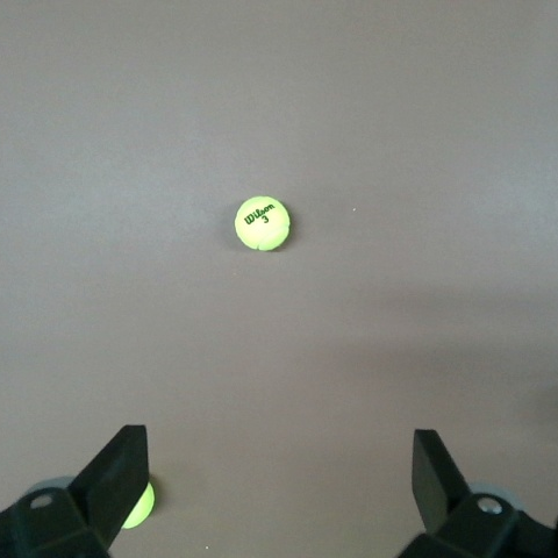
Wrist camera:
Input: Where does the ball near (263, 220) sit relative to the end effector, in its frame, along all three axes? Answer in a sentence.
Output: The TCP reaches the ball near (263, 220) after a tool-frame translation of 4.6 centimetres left, 10.5 centimetres up and 39.1 centimetres forward.
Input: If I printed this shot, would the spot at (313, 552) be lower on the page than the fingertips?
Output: Yes.
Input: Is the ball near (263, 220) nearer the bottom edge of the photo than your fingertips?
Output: No.
